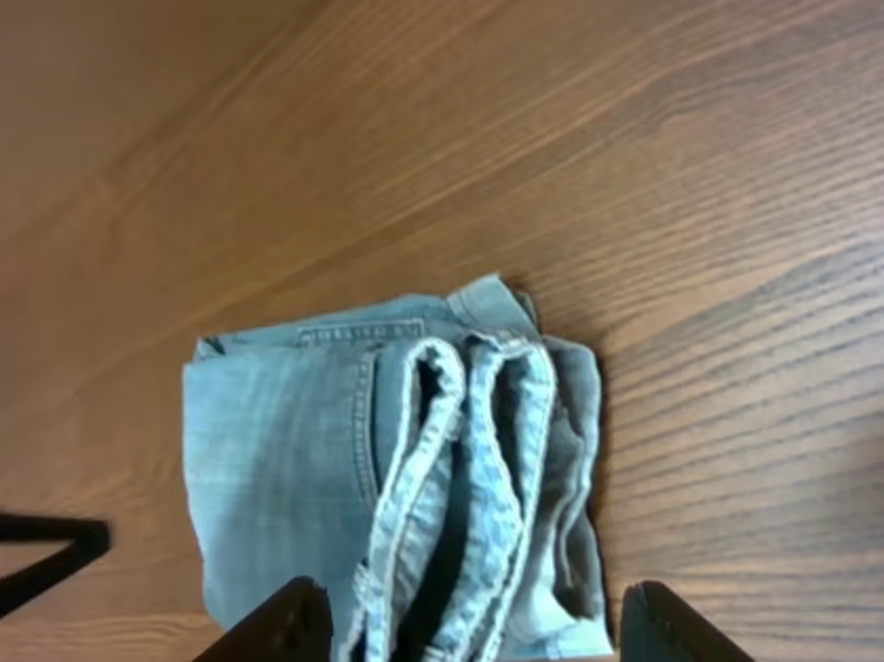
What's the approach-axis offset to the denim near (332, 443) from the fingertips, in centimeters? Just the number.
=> 24.7
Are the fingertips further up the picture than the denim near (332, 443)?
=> no
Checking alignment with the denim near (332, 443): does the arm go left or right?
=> left
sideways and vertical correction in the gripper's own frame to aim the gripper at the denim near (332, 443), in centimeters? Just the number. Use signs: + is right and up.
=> (-7.8, -12.1)
